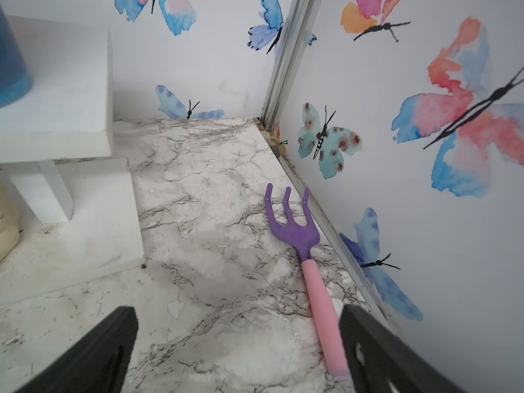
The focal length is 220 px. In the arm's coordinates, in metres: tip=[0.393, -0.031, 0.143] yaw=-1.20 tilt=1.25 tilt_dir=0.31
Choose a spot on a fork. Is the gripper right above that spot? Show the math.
Fork: pixel (300, 236)
Where the gripper would land: (204, 374)
Error right in the image ≈ 0.112 m
Error up in the image ≈ 0.139 m
Image right, in the arm's axes = (cos(yaw), sin(yaw)) = (cos(-1.20), sin(-1.20)) = (0.362, -0.932)
Image up, in the arm's axes = (-sin(yaw), cos(yaw)) = (0.932, 0.362)
Move = error right × image right + error up × image up = 0.112 × (0.362, -0.932) + 0.139 × (0.932, 0.362) = (0.170, -0.054) m
New position = tip + move = (0.393, -0.031) + (0.170, -0.054) = (0.563, -0.085) m
Distance to move = √(0.170² + (-0.054)²) = 0.178 m
Lined up (within 0.02 m)? 0.178 ≥ 0.02, so no
